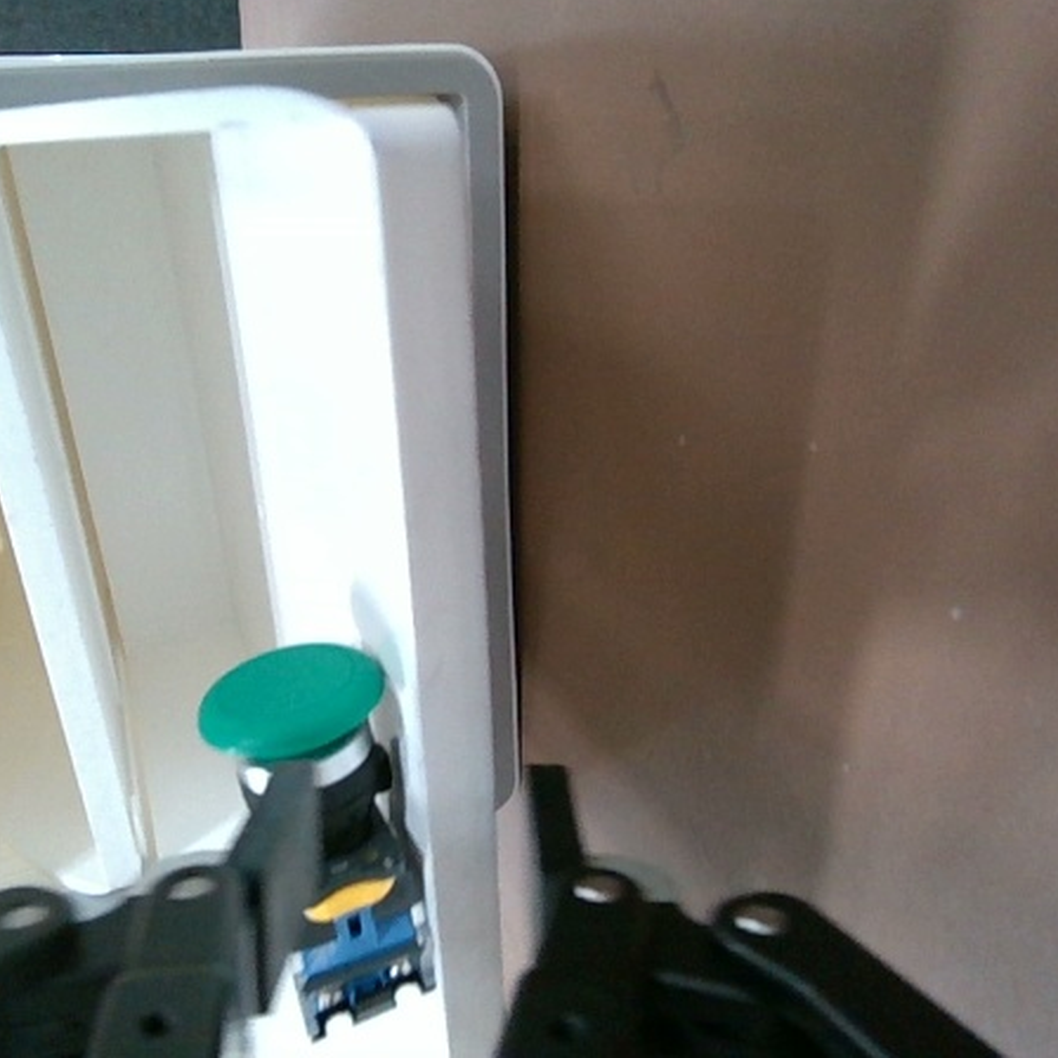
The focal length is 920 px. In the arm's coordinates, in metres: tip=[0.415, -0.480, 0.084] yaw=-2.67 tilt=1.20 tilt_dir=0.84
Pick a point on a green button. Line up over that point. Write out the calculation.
Green button: pixel (294, 702)
Going straight down, the gripper lands at: (803, 718)
Error right in the picture ~ -0.040 m
Error up in the picture ~ 0.008 m
Picture right, in the arm's axes = (cos(yaw), sin(yaw)) = (cos(-2.67), sin(-2.67)) = (-0.891, -0.454)
Picture up, in the arm's axes = (-sin(yaw), cos(yaw)) = (0.454, -0.891)
Move = error right * picture right + error up * picture up = -0.040 * (-0.891, -0.454) + 0.008 * (0.454, -0.891) = (0.039, 0.011) m
New position = tip + move = (0.415, -0.480) + (0.039, 0.011) = (0.454, -0.469) m
Distance to move = sqrt(0.039**2 + 0.011**2) = 0.041 m
Lined up before the move (within 0.02 m)? 0.041 >= 0.02, so no
